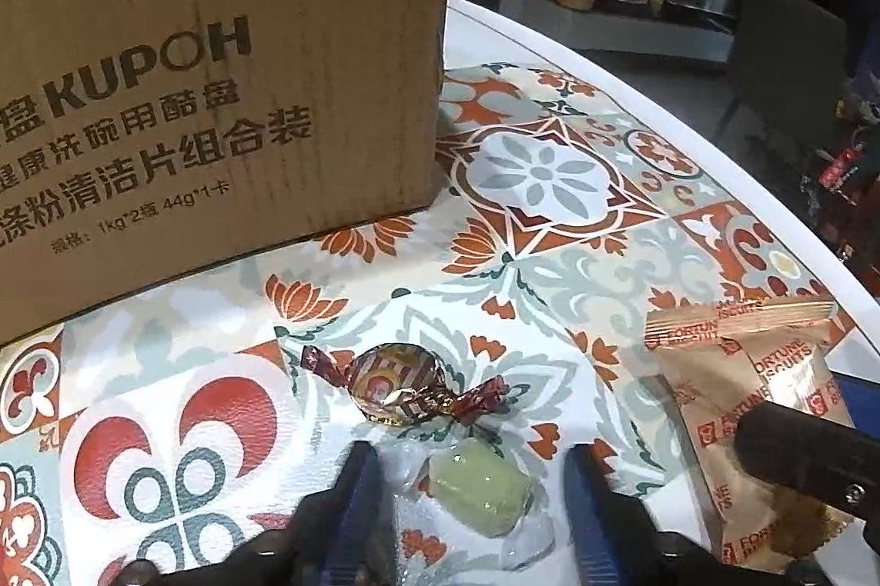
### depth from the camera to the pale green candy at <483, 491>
In this image, the depth of the pale green candy at <483, 491> is roughly 11.5 centimetres.

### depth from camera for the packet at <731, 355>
The packet at <731, 355> is at a depth of 11.5 centimetres.

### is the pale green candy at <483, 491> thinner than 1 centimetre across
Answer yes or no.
No.

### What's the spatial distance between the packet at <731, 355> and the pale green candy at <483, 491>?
Taking depth into account, the packet at <731, 355> and the pale green candy at <483, 491> are 7.5 centimetres apart.

